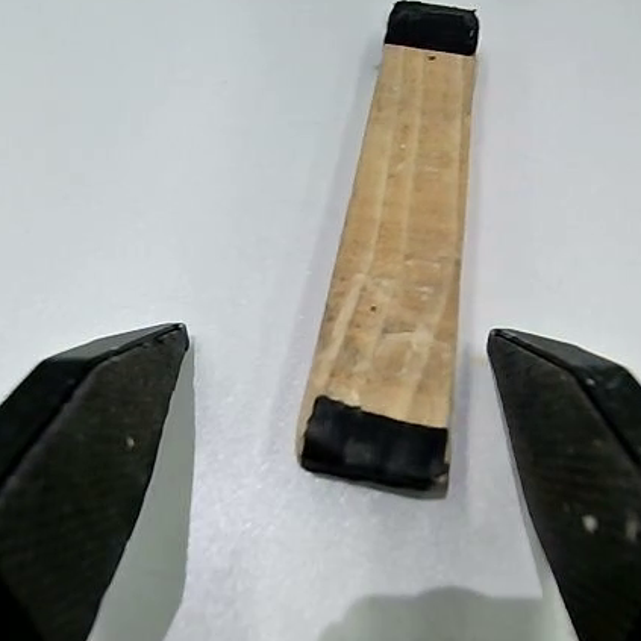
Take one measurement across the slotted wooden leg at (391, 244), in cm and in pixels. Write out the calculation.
True size ≈ 2.6 cm
Endpoints: (341, 241), (460, 249)
Size in pixels = √((460 - 341)² + (249 - 241)²) = 119 px
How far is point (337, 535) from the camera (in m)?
0.083
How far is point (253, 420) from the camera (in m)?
0.093
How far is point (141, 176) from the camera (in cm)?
11.5
